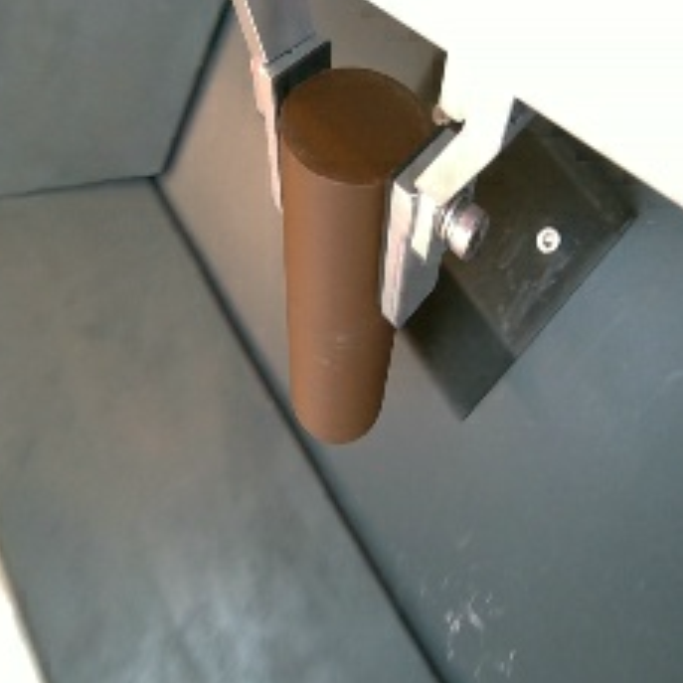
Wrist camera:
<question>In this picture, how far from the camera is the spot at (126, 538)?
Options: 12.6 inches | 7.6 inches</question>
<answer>12.6 inches</answer>
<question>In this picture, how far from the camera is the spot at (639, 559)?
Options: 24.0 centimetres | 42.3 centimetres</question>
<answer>24.0 centimetres</answer>
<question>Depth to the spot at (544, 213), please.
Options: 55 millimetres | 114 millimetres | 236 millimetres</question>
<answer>236 millimetres</answer>
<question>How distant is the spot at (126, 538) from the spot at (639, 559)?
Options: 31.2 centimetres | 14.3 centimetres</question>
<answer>31.2 centimetres</answer>
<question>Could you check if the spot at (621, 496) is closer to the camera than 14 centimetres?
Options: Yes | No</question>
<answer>No</answer>
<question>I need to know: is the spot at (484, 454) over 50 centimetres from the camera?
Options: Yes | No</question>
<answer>No</answer>
